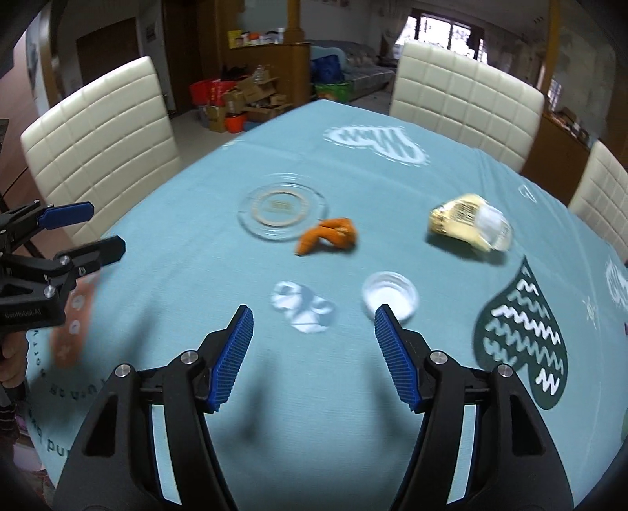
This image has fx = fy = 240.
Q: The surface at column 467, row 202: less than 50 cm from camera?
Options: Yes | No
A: Yes
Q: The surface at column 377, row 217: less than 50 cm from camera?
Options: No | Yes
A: Yes
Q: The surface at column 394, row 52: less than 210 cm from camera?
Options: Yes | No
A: No
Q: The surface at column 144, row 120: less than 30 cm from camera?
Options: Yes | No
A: No
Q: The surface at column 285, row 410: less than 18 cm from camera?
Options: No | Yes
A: Yes
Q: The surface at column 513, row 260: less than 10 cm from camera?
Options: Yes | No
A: No
